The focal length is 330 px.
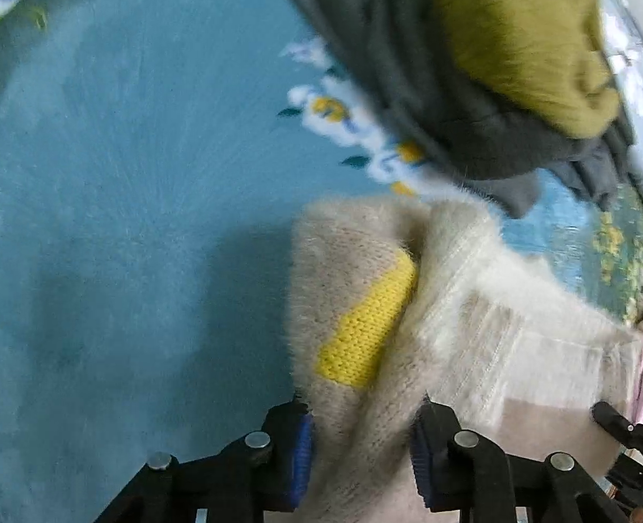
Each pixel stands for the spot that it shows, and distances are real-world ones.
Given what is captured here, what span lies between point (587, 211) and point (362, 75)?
1.106 feet

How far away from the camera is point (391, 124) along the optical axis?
22.1cm

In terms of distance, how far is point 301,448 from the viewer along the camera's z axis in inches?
3.13

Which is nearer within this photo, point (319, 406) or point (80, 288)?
point (319, 406)

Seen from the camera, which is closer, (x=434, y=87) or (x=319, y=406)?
(x=319, y=406)

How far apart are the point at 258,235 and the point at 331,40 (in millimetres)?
159

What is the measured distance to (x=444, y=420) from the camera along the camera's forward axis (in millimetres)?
84

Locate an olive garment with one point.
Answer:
[517,27]

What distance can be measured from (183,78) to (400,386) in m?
0.218

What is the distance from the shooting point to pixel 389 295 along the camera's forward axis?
107 mm

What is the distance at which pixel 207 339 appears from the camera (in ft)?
0.615

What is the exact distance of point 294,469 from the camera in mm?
70

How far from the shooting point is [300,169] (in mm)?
205

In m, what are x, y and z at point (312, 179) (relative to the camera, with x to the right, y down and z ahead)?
(-0.006, -0.053, 0.208)

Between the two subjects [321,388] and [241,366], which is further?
[241,366]

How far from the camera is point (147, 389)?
17.4 cm

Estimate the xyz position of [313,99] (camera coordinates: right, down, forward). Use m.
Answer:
(-0.008, -0.112, 0.205)

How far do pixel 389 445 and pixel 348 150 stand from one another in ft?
0.602
